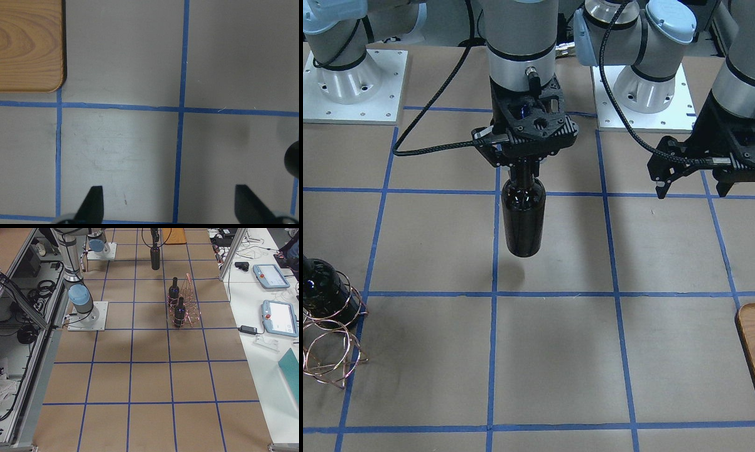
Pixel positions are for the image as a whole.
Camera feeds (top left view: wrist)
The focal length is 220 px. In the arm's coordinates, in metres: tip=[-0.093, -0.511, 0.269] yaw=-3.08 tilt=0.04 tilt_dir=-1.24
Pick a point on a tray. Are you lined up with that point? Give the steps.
Tray: at (28, 42)
Going straight down, the gripper lands at: (158, 132)
Error right in the picture ≈ -0.249 m
Error up in the picture ≈ 0.178 m
Picture right, in the arm's axes = (cos(yaw), sin(yaw)) = (cos(-3.08), sin(-3.08)) = (-0.998, -0.062)
Picture up, in the arm's axes = (-sin(yaw), cos(yaw)) = (0.062, -0.998)
Move = error right × picture right + error up × picture up = -0.249 × (-0.998, -0.062) + 0.178 × (0.062, -0.998) = (0.260, -0.162) m
Goal = tip + move = (-0.093, -0.511) + (0.260, -0.162) = (0.167, -0.673) m
Distance to move = √(0.260² + (-0.162)²) = 0.306 m
Lined up (within 0.02 m)? 0.306 ≥ 0.02, so no
